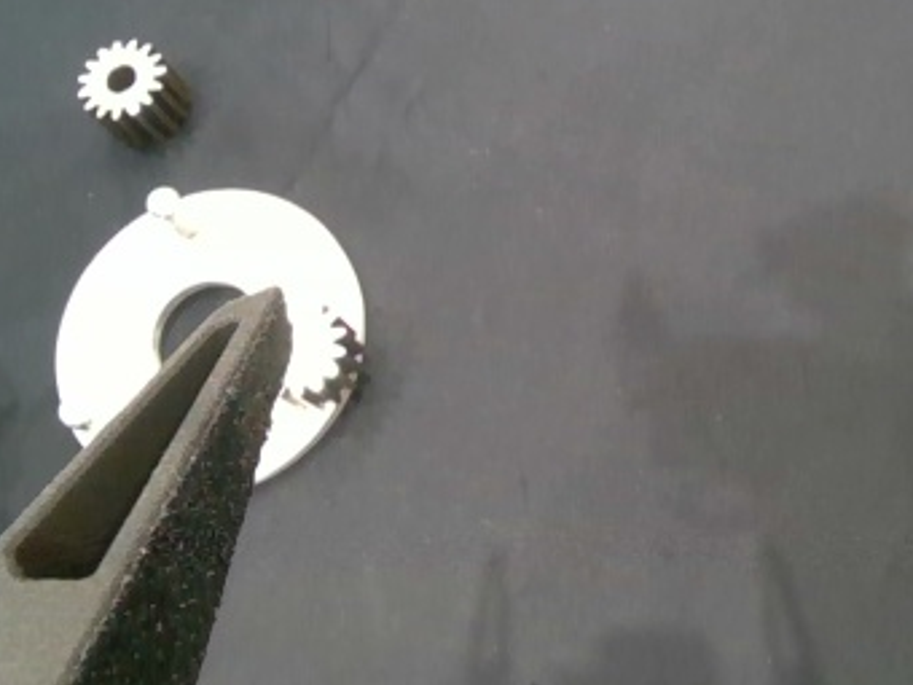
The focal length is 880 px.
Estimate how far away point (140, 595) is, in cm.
7.8
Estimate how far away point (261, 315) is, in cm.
11.2
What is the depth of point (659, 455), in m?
0.354
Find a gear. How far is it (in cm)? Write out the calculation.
Pixel: (132, 95)
Opposite edges: (97, 56), (173, 132)
Size in the image = √((173 − 97)² + (132 − 56)²) = 107 px
Physical size ≈ 4.8 cm
Depth = focal length × physical size ÷ size in the image = 880 × 4.8 ÷ 107 = 39.5 cm
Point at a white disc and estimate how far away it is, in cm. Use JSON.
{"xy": [232, 240], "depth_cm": 39.3}
